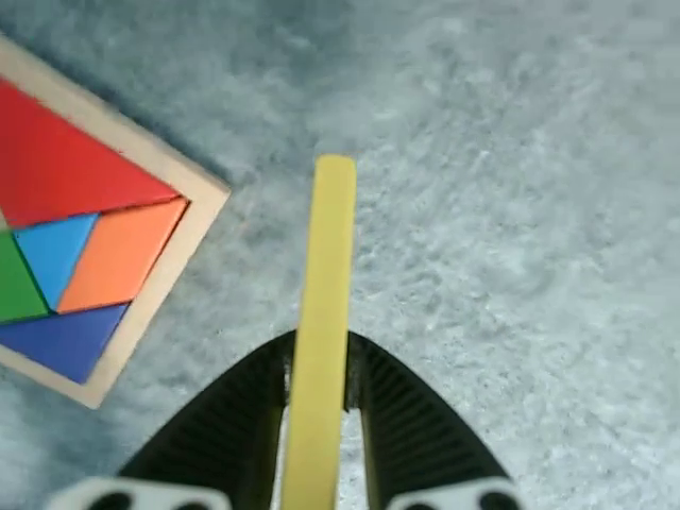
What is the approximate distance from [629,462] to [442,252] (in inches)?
6.25

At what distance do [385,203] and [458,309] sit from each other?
60mm

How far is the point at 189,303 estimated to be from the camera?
0.686 ft

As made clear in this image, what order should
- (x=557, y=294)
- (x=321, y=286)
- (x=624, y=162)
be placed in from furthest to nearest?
1. (x=557, y=294)
2. (x=624, y=162)
3. (x=321, y=286)

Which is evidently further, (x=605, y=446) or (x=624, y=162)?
(x=605, y=446)

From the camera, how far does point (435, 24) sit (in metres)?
0.17

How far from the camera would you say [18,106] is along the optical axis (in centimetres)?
16.8

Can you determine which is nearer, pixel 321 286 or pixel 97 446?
pixel 321 286

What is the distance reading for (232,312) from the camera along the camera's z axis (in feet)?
0.69

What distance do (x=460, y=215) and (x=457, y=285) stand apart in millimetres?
32

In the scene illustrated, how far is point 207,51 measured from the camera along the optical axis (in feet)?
0.56

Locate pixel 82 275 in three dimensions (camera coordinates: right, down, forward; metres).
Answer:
(-0.108, 0.008, 0.192)

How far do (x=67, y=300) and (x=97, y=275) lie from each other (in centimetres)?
1.8

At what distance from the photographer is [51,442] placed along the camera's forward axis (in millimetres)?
234

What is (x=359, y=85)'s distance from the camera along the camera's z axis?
177mm

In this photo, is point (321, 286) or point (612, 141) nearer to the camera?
point (321, 286)

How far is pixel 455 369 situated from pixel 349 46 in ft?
0.48

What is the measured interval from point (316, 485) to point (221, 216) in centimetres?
12.6

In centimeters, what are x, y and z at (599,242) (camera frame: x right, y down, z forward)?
(10.4, -0.5, 20.3)

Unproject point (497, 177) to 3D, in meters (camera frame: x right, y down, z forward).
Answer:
(0.058, -0.031, 0.191)

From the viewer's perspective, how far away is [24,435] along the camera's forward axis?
23.2cm

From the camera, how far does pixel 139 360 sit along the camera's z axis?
0.22 metres

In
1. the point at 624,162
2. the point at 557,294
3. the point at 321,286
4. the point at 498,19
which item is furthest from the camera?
the point at 557,294
